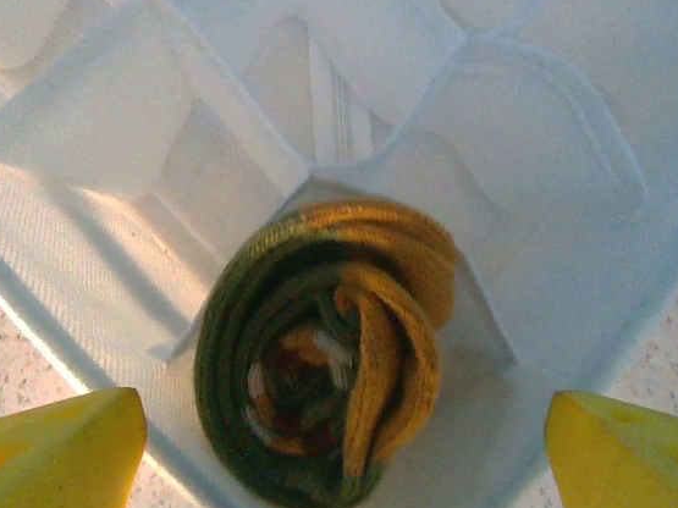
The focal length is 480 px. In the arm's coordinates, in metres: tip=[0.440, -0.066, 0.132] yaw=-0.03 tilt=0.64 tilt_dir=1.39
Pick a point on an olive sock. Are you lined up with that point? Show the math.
Olive sock: pixel (326, 358)
Going straight down, the gripper lands at: (334, 398)
Error right in the picture ≈ -0.001 m
Error up in the picture ≈ 0.009 m
Picture right, in the arm's axes = (cos(yaw), sin(yaw)) = (cos(-0.03), sin(-0.03)) = (1.000, -0.030)
Picture up, in the arm's axes = (-sin(yaw), cos(yaw)) = (0.030, 1.000)
Move = error right * picture right + error up * picture up = -0.001 * (1.000, -0.030) + 0.009 * (0.030, 1.000) = (-0.001, 0.009) m
Target = tip + move = (0.440, -0.066) + (-0.001, 0.009) = (0.439, -0.057) m
Length of the move = sqrt((-0.001)^2 + 0.009^2) = 0.009 m
Lined up (within 0.02 m)? 0.009 < 0.02, so yes
